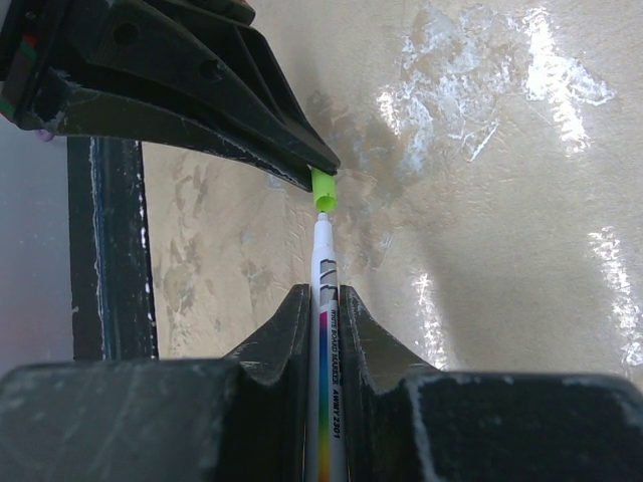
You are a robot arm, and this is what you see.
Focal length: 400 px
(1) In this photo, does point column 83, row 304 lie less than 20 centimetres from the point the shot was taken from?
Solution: no
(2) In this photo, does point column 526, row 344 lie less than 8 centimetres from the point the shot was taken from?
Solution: no
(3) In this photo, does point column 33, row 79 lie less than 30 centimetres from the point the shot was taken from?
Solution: yes
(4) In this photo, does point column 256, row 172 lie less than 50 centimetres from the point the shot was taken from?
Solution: yes
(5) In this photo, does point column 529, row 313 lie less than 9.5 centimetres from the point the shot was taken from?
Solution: no
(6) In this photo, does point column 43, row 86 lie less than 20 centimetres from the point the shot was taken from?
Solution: yes
